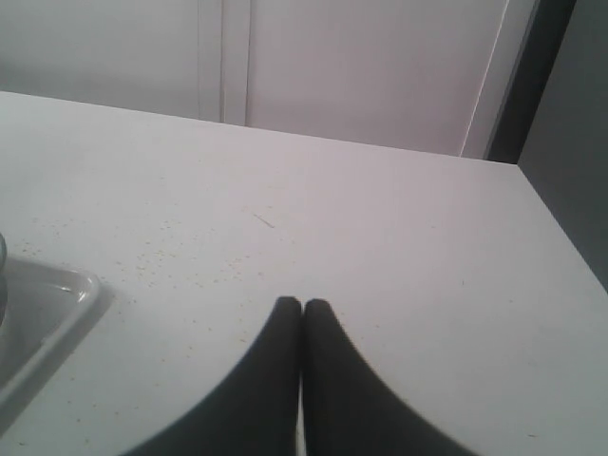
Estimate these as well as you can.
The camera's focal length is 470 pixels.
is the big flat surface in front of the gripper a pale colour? yes, the surface is a pale whitish grey.
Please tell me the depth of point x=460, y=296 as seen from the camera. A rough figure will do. About 42 centimeters
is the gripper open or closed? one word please closed
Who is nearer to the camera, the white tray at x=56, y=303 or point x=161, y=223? The white tray at x=56, y=303
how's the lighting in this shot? the lighting is soft and fairly even, with a slightly dull, greyish look.
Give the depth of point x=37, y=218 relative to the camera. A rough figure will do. About 47 centimeters
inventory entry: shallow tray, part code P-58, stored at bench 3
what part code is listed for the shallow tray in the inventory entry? it's P-58
